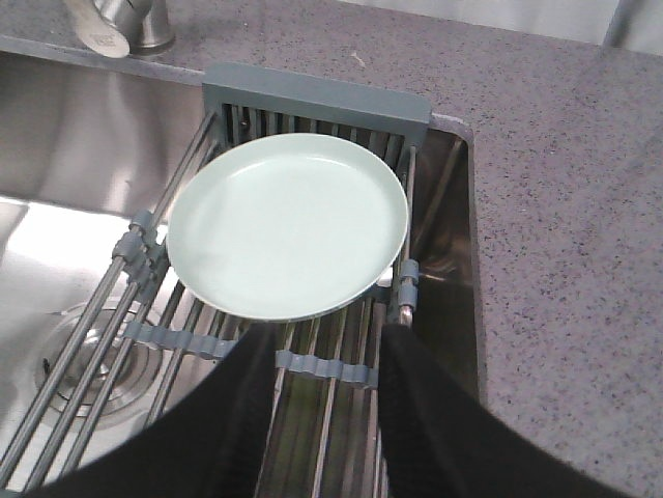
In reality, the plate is 17.9 centimetres wide.
